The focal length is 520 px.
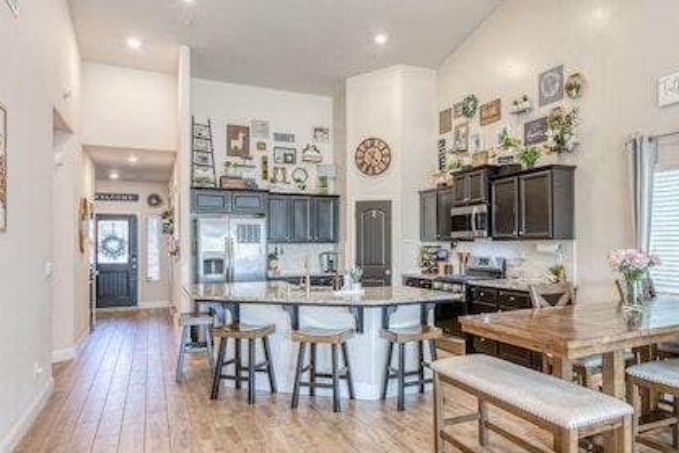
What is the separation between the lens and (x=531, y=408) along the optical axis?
2370 millimetres

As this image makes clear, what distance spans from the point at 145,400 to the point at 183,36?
454cm

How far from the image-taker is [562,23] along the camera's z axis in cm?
535

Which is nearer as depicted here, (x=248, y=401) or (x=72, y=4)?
(x=248, y=401)

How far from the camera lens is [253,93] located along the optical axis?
850cm

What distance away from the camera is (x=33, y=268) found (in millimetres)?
4518

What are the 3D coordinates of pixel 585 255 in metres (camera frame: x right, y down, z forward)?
(2.55, 0.29, 5.03)

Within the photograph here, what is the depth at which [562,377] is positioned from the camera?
113 inches

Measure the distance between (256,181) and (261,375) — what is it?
157 inches

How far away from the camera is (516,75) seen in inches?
238

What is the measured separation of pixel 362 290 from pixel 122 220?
28.6 feet

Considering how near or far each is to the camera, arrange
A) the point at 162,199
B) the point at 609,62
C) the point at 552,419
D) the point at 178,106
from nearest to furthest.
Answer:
the point at 552,419 < the point at 609,62 < the point at 178,106 < the point at 162,199

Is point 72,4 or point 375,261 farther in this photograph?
point 375,261

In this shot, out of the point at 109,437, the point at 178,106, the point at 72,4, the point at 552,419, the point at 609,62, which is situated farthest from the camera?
the point at 178,106

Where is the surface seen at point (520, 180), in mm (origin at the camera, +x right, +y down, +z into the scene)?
(2034, -521, 5569)

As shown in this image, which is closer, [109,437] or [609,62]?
[109,437]

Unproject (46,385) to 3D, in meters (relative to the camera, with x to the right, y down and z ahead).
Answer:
(-2.56, 1.42, 4.94)

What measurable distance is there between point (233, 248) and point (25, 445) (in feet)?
13.1

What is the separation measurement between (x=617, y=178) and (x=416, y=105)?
3.53 metres

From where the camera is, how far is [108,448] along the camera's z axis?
3.69 metres

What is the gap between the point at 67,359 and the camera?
21.6 feet

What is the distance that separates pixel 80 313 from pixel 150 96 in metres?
3.24

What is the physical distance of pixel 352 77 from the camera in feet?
26.4
